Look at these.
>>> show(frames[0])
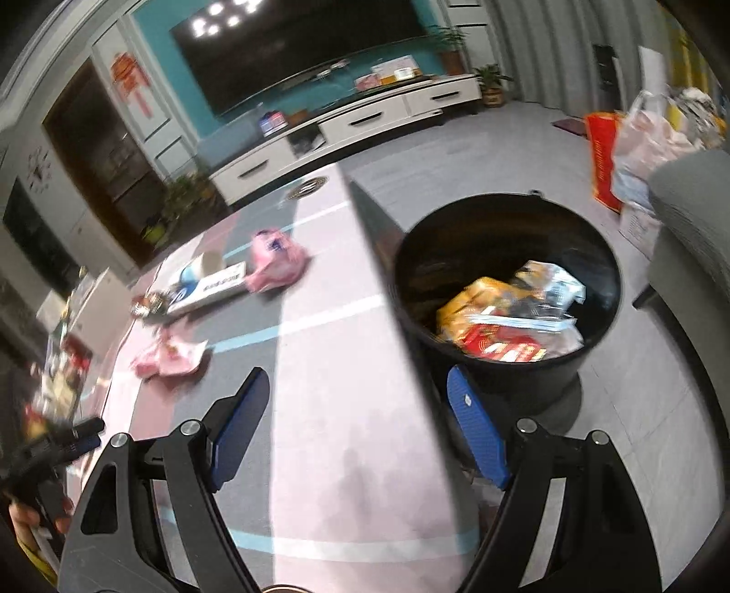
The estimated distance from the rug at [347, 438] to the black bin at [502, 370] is 12 cm.
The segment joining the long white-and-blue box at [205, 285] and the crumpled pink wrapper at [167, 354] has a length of 12 cm.
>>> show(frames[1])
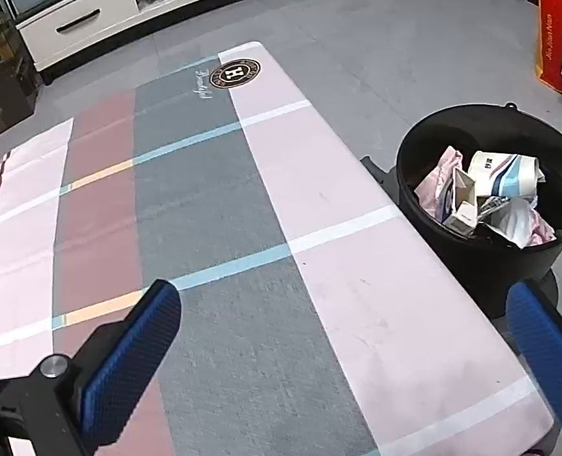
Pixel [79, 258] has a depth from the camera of 44 cm.
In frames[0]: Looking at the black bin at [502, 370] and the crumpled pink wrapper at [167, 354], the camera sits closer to the black bin.
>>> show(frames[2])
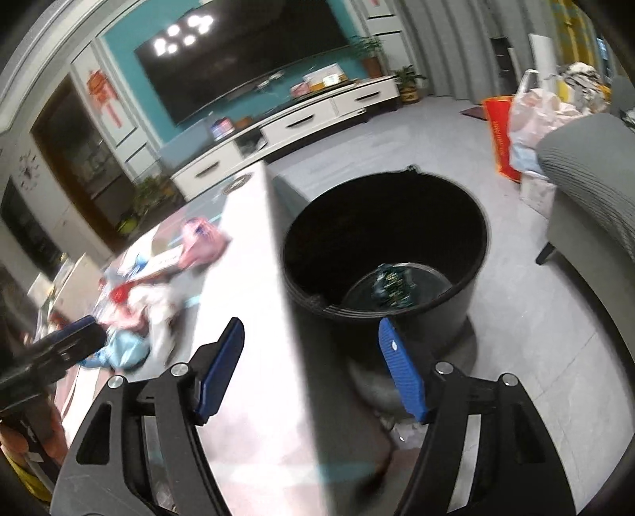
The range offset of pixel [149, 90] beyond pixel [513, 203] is 71 cm.
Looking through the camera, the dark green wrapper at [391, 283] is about 36 cm away.
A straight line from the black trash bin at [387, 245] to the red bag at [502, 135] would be 86 cm long.
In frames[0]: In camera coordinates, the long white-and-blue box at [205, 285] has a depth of 35 cm.
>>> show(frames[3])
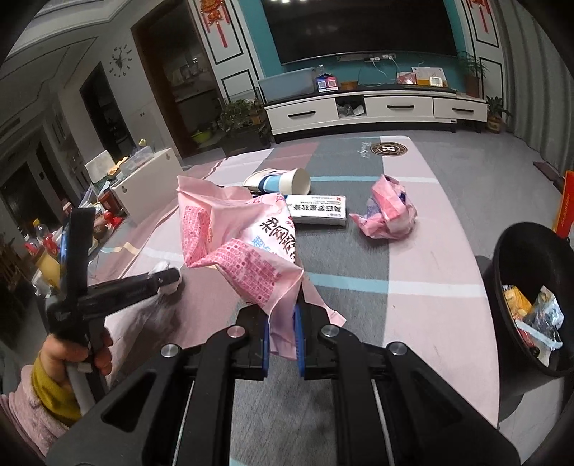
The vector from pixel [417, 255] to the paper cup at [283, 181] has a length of 21 cm.
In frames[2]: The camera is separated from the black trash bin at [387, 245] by 38 cm.
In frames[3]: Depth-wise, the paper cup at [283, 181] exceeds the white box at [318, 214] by 5 cm.
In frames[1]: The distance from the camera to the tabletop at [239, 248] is 40 cm.
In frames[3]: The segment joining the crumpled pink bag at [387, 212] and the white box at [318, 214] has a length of 9 cm.
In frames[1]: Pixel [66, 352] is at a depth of 36 cm.
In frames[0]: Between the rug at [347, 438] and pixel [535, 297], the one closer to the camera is the rug at [347, 438].
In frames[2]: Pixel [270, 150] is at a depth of 181 cm.
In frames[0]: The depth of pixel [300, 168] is 183 cm.
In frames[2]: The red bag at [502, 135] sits 67 cm from the camera.
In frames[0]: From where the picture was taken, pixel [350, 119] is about 161 cm away.
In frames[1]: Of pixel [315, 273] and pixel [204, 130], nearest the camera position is pixel [315, 273].
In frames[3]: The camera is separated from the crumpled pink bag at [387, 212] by 21 cm.
